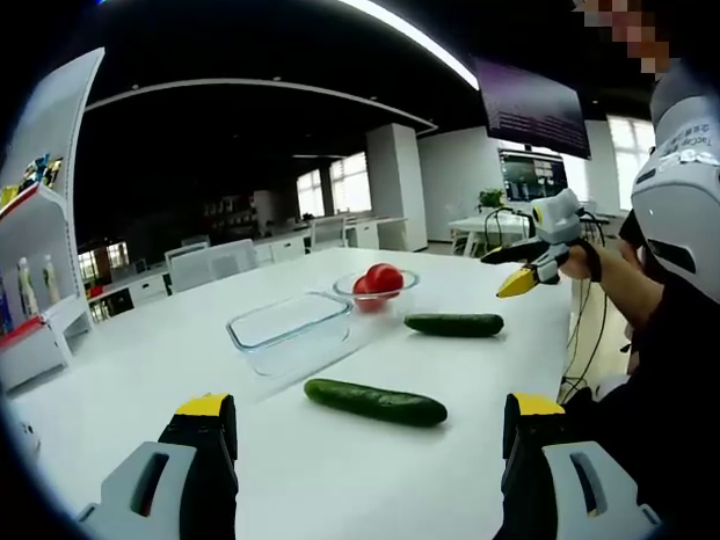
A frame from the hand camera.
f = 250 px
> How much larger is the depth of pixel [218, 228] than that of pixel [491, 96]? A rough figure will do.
113 inches
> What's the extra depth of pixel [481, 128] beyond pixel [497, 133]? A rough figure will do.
123 inches
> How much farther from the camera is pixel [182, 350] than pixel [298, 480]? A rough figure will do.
9 inches
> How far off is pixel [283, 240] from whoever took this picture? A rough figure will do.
102 inches
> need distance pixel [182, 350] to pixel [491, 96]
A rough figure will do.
44 inches
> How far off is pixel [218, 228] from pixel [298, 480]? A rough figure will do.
161 inches
